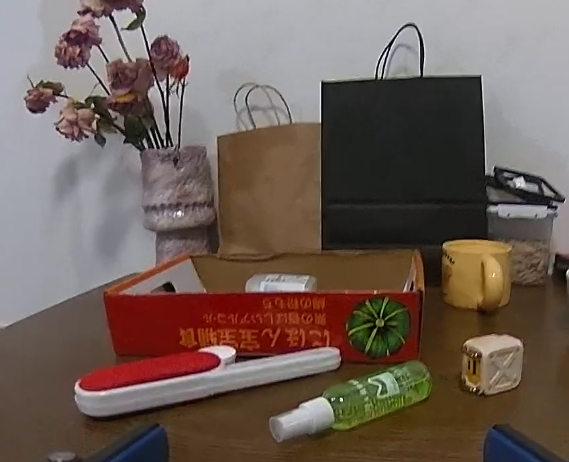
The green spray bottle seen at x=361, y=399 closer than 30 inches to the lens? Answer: Yes.
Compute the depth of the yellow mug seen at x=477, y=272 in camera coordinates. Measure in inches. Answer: 23.4
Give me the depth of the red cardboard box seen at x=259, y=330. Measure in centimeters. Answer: 47.3
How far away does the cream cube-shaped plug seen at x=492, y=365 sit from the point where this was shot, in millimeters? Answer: 361
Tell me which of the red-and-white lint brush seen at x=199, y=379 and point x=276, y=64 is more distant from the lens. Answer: point x=276, y=64
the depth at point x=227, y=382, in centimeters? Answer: 39.5
